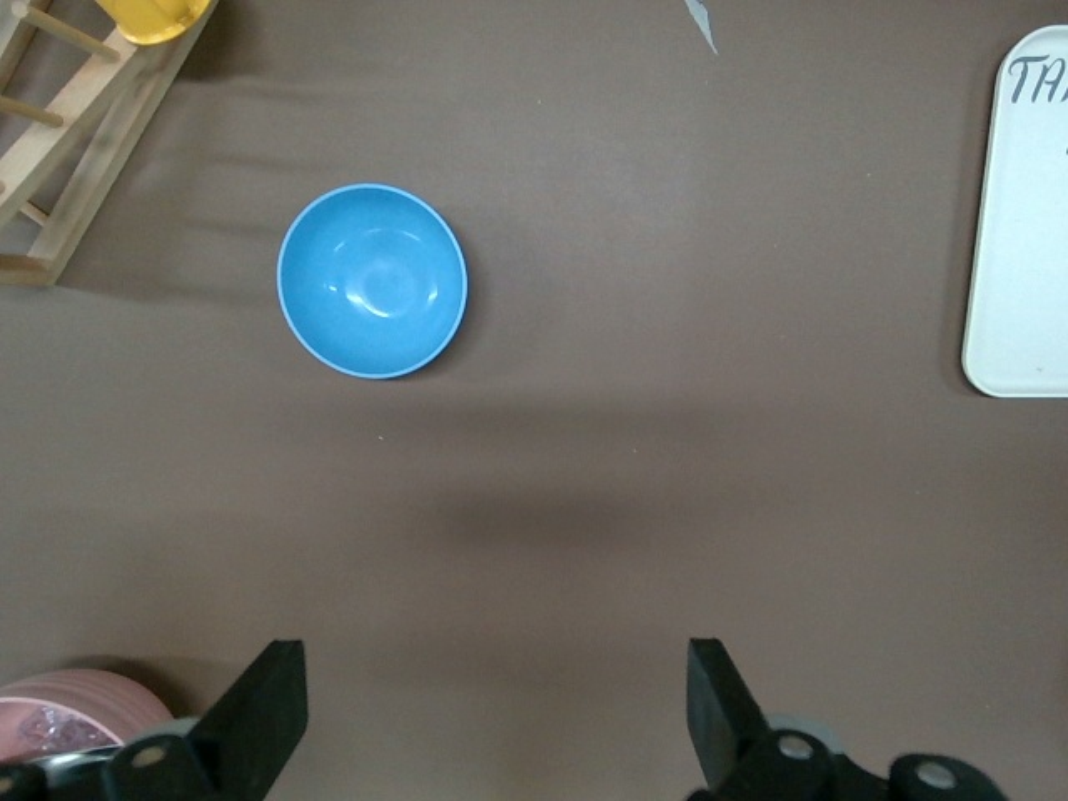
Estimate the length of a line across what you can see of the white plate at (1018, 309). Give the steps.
True span ≈ 25.6 cm
Opposite edges: (1015, 47), (1015, 396)
Apparent span = 396 − 47 = 349 px
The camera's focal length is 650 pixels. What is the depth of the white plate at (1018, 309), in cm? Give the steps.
Depth = focal length × true span / apparent span = 650 × 25.6 / 349 = 47.7 cm
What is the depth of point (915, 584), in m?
0.54
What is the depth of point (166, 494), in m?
0.54
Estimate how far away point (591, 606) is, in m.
0.55
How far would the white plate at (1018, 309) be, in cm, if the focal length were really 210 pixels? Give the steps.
Depth = focal length × true span / apparent span = 210 × 25.6 / 349 = 15.4 cm
